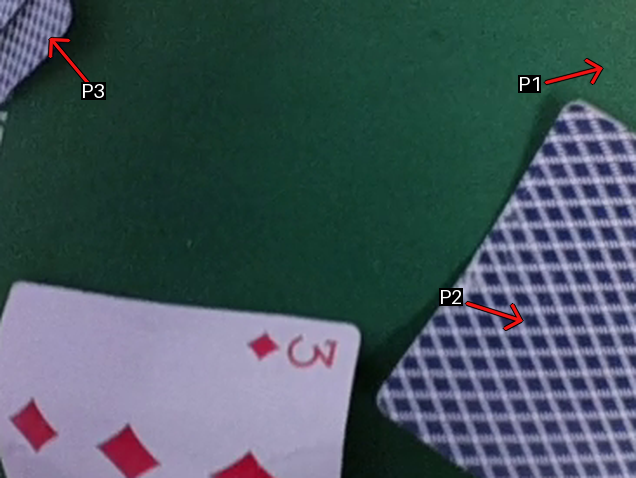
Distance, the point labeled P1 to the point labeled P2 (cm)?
Looks like 4.6 centimeters.
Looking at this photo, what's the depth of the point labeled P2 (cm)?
Maybe 9.1 centimeters.
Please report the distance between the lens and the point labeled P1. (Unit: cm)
The depth is 9.2 centimeters.
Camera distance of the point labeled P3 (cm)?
Looks like 12.8 centimeters.
